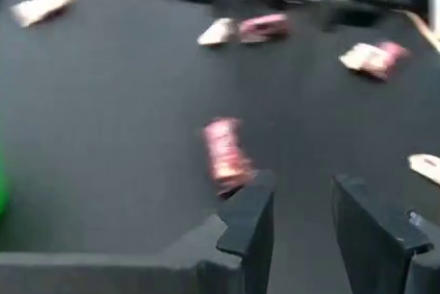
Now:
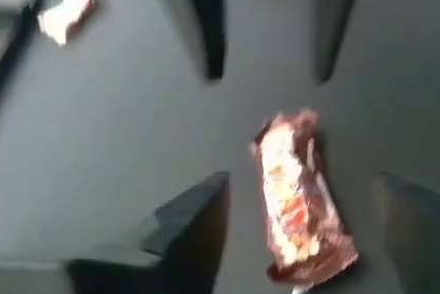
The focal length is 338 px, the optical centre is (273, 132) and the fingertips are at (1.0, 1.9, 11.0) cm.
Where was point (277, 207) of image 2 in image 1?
[220, 152]
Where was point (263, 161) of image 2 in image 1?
[212, 133]
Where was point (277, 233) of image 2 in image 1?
[218, 162]
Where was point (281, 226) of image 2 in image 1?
[221, 160]
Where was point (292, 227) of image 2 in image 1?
[229, 162]
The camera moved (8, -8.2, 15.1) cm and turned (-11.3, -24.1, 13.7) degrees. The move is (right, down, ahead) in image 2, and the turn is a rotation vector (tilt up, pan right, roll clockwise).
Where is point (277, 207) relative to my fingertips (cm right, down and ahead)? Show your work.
In image 1: (220, 152)
Lens distortion: small
Corrected for the turn = (220, 152) rotated by (11.3, 24.1, -13.7) degrees = (362, 79)
Parallax in y = 79 - 207 = -128 px
Pixels from centre = 79 - 132 = -53 px
Depth = (focal length × move down - pixels from centre × move ahead) / parallax = (338 × (-8.2) - (-53) × 15.1) / (-128) = (-2771.6 - (-800.3)) / (-128) = -1971.3 / (-128) = 15.4 cm
Right of the camera = (x - centre x) × depth / focal length = (277 - 273) × 15.4 / 338 = 0.2 cm
Down from the camera = (y - centre y) × depth / focal length = (207 - 132) × 15.4 / 338 = 3.4 cm
Offset = (right, down, depth) - fingertips = (0.2, 3.4, 15.4) - (1.0, 1.9, 11.0) = (-0.8, 1.5, 4.4) cm
If I closed now, would that point be between the fingertips? no
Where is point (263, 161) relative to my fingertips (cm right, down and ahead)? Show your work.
In image 1: (212, 133)
Lens distortion: small
Corrected for the turn = (212, 133) rotated by (11.3, 24.1, -13.7) degrees = (349, 62)
Parallax in y = 62 - 161 = -99 px
Pixels from centre = 62 - 132 = -70 px
Depth = (focal length × move down - pixels from centre × move ahead) / parallax = (338 × (-8.2) - (-70) × 15.1) / (-99) = (-2771.6 - (-1057)) / (-99) = -1714.6 / (-99) = 17.3 cm
Right of the camera = (x - centre x) × depth / focal length = (263 - 273) × 17.3 / 338 = -0.5 cm
Down from the camera = (y - centre y) × depth / focal length = (161 - 132) × 17.3 / 338 = 1.5 cm
Offset = (right, down, depth) - fingertips = (-0.5, 1.5, 17.3) - (1.0, 1.9, 11.0) = (-1.5, -0.4, 6.3) cm
If I closed now, would that point be between the fingertips? no
